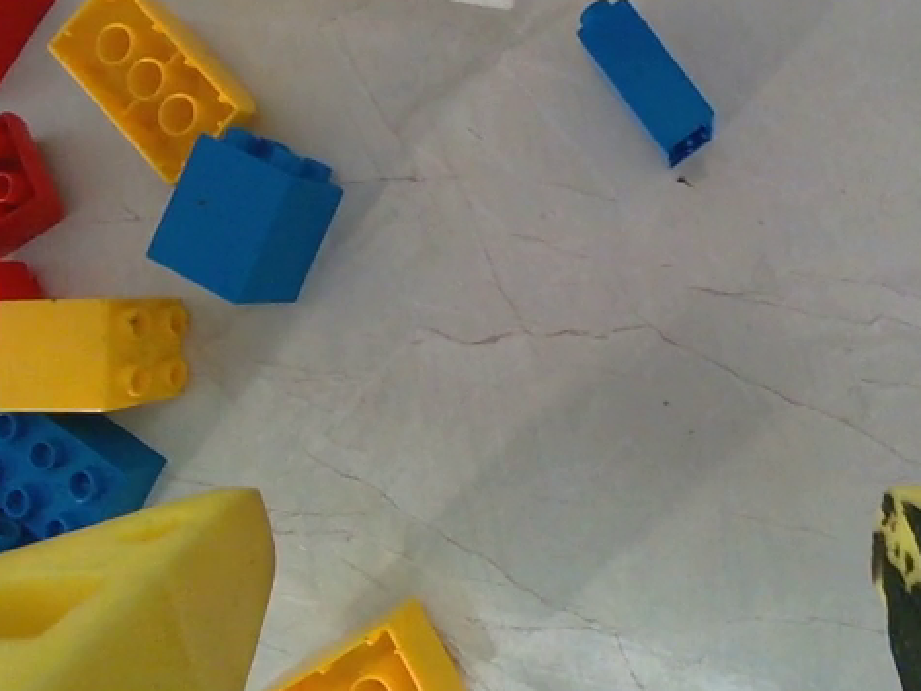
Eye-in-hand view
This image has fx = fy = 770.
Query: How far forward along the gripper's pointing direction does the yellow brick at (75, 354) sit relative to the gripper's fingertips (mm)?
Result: The approach depth from the fingertips to the yellow brick at (75, 354) is about 110 mm.
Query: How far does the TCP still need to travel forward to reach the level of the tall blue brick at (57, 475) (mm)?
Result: Measured along the approach axis, the fingertips are short of the tall blue brick at (57, 475) by 104 mm.
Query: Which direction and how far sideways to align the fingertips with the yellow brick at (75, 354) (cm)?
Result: Taken left-right from the claw, the yellow brick at (75, 354) is located 14 cm left.
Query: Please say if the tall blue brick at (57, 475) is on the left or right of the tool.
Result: The lateral correction needed for the tall blue brick at (57, 475) is to the left.
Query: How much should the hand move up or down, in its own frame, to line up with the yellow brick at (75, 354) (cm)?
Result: In the gripper's frame, the vertical correction needed to align with the yellow brick at (75, 354) is 5 cm down.
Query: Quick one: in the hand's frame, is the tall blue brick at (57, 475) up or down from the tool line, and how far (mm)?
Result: For the arm to point straight at the tall blue brick at (57, 475), its up/down shift in the tool frame is 91 mm down.
